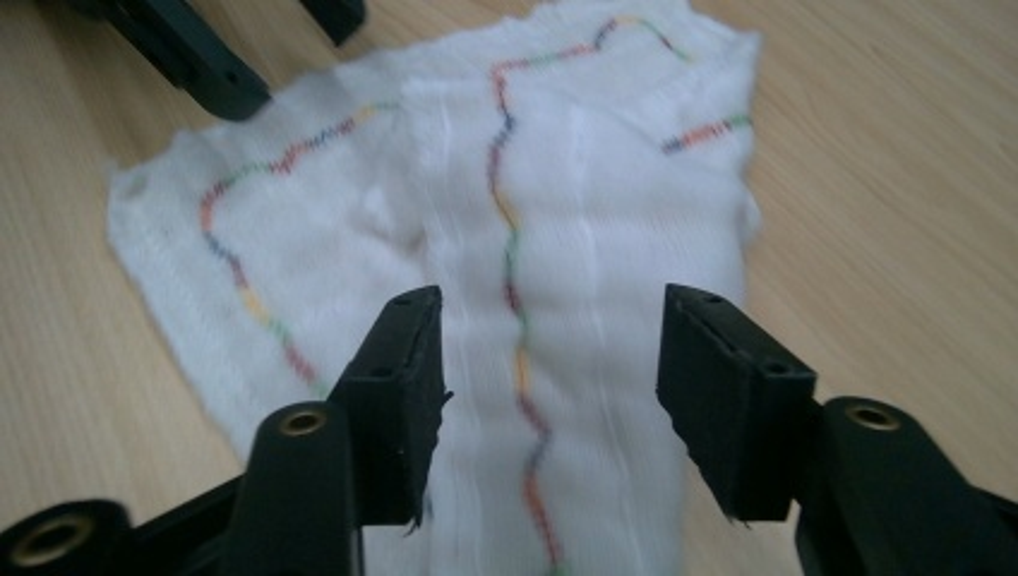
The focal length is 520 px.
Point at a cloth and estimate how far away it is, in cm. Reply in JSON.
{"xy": [502, 162], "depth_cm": 19.6}
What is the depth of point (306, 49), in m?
0.218
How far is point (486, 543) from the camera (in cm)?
13.7
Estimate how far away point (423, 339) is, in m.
0.084
